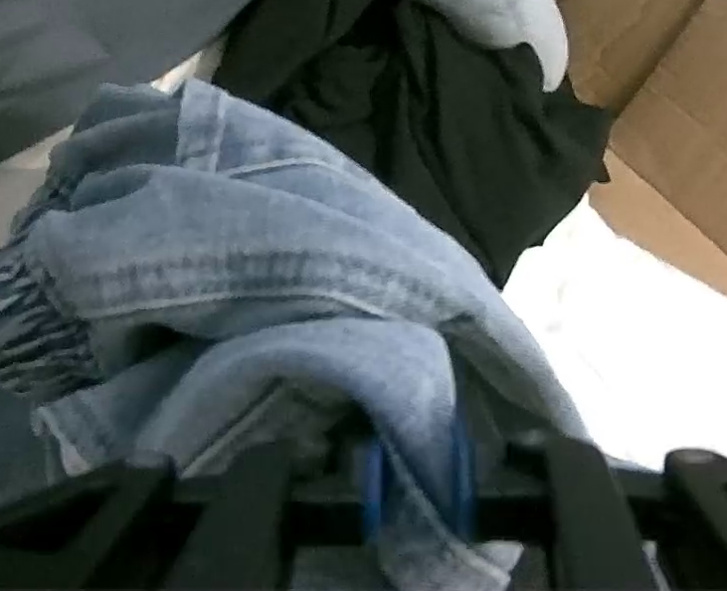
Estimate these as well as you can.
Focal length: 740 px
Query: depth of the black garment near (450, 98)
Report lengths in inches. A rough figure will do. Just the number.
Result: 18
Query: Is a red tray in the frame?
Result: no
